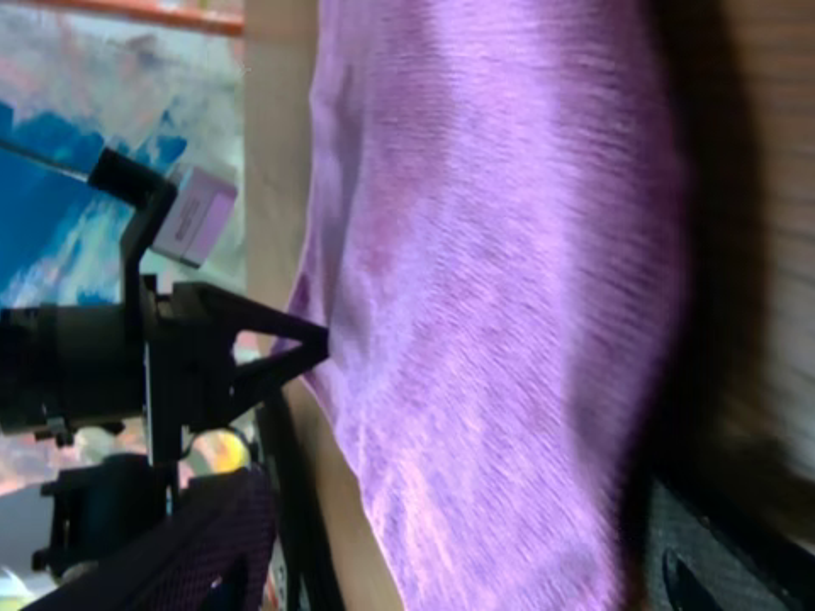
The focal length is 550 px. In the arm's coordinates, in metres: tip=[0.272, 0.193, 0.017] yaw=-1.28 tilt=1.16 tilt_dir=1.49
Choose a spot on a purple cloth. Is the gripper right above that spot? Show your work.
Purple cloth: pixel (491, 280)
Spot straight below the gripper: (573, 478)
Error right in the image ≈ -0.037 m
Error up in the image ≈ 0.036 m
Image right, in the arm's axes = (cos(yaw), sin(yaw)) = (cos(-1.28), sin(-1.28)) = (0.287, -0.958)
Image up, in the arm's axes = (-sin(yaw), cos(yaw)) = (0.958, 0.287)
Move = error right × image right + error up × image up = -0.037 × (0.287, -0.958) + 0.036 × (0.958, 0.287) = (0.024, 0.046) m
New position = tip + move = (0.272, 0.193) + (0.024, 0.046) = (0.296, 0.239) m
Length of the move = √(0.024² + 0.046²) = 0.052 m
Lined up (within 0.02 m)? 0.052 ≥ 0.02, so no
